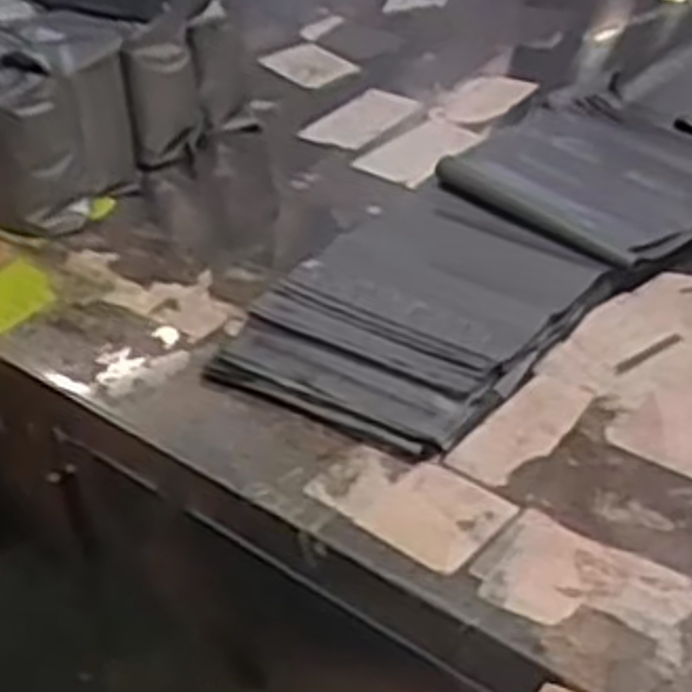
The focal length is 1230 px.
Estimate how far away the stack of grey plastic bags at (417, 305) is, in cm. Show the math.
Endpoints: (210, 377), (624, 273)
True size: about 34.1 cm
Apparent size = sqrt((624 - 210)^2 + (377 - 273)^2) = 427 px
Depth = focal length * true size / apparent size = 1230 * 34.1 / 427 = 98.2 cm
